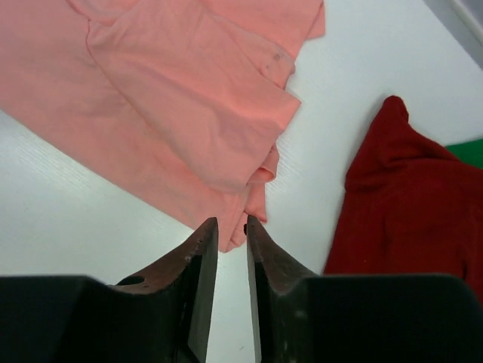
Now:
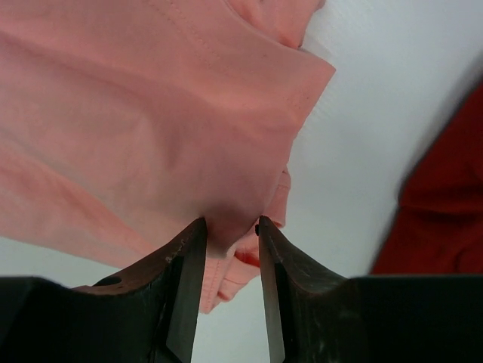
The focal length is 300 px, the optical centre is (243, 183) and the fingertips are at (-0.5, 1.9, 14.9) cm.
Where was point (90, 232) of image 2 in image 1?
[166, 178]
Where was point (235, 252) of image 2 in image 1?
[245, 208]
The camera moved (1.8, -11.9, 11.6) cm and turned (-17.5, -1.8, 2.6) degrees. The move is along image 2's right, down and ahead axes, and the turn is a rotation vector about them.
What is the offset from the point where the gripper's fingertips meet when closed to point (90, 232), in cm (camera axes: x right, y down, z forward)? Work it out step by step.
In image 1: (166, 178)
Lens distortion: small
Without the rotation = (166, 178) rotated by (17.5, 1.8, -2.6) degrees = (170, 87)
Disparity in y = 87 − 232 = -145 px
Pixels from centre = 87 − 183 = -96 px
Depth = (focal length × move down − pixels from centre × move ahead) ÷ disparity = (300 × (-11.9) − (-96) × 11.6) ÷ (-145) = (-3570 − (-1113.6)) ÷ (-145) = -2456.4 ÷ (-145) = 16.9 cm
Right of the camera = (x − centre x) × depth ÷ focal length = (90 − 243) × 16.9 ÷ 300 = -8.6 cm
Down from the camera = (y − centre y) × depth ÷ focal length = (232 − 183) × 16.9 ÷ 300 = 2.8 cm
From the fingertips = (right, down, depth) − fingertips = (-8.6, 2.8, 16.9) − (-0.5, 1.9, 14.9) = (-8.1, 0.9, 2.0) cm
If I closed now, would that point be between the fingertips? no
